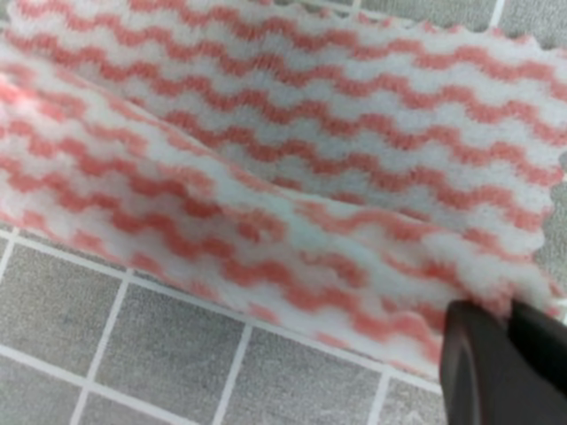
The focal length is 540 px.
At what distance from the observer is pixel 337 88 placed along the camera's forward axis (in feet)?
0.609

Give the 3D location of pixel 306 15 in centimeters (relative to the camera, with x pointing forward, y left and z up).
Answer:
(19.6, -1.2, 7.7)

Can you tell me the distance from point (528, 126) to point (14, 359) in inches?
7.71

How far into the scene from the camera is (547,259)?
0.173m

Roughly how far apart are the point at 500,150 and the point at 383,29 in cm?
5.8

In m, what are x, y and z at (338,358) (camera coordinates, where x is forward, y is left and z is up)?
(0.178, -0.021, -0.043)

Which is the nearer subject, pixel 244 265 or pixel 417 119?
pixel 244 265

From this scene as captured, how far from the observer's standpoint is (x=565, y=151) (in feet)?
0.581

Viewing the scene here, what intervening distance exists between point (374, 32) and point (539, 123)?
0.064 metres

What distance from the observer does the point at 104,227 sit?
171mm

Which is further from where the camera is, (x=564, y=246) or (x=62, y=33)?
(x=62, y=33)

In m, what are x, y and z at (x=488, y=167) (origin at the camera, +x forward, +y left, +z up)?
(0.178, -0.071, 0.020)

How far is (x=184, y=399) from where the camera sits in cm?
18.4

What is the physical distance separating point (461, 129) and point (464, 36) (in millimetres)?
33

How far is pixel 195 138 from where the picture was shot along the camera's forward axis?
7.34 inches

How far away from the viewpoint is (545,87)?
18.1cm

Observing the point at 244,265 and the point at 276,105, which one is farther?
the point at 276,105

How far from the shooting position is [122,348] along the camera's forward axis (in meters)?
0.191

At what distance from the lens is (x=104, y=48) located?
196 mm

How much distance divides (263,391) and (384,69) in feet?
0.382
